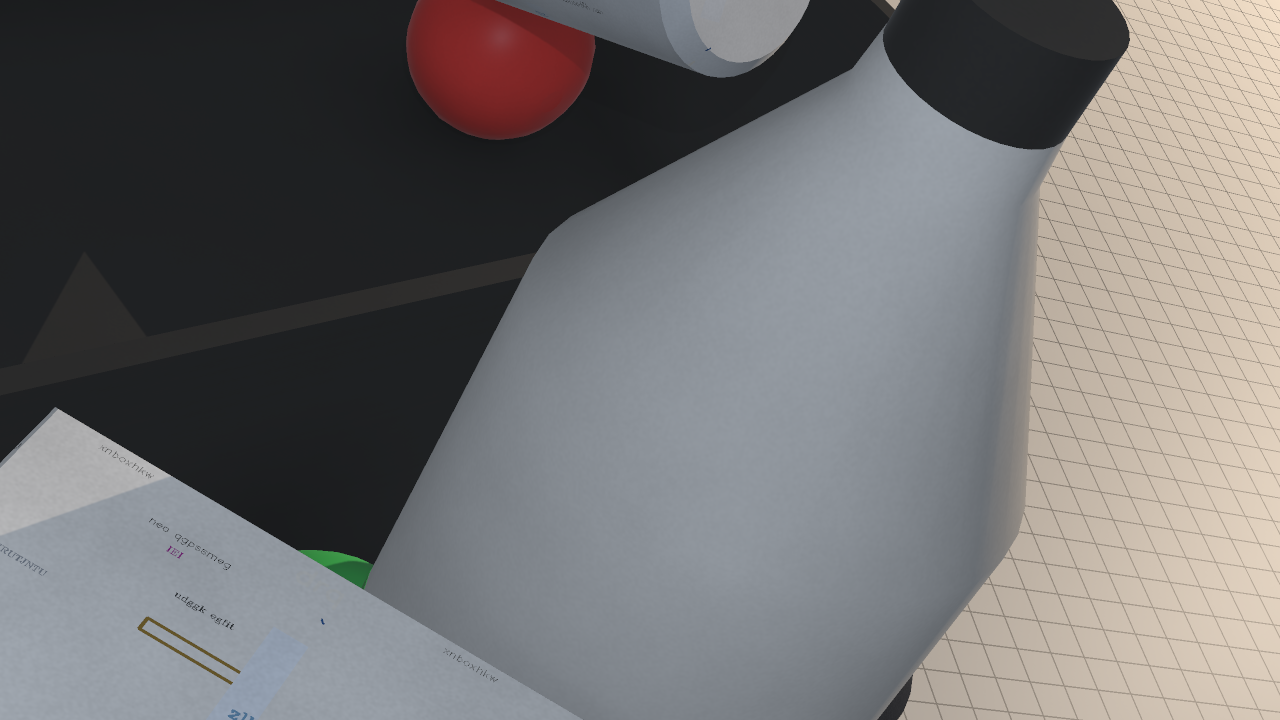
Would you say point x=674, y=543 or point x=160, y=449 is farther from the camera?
point x=160, y=449
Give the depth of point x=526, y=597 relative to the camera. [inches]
approx. 13.2 inches
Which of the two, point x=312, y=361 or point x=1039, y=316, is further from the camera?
point x=1039, y=316
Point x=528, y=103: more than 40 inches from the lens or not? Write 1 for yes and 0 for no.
0
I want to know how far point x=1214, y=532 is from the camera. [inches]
approx. 31.3 inches
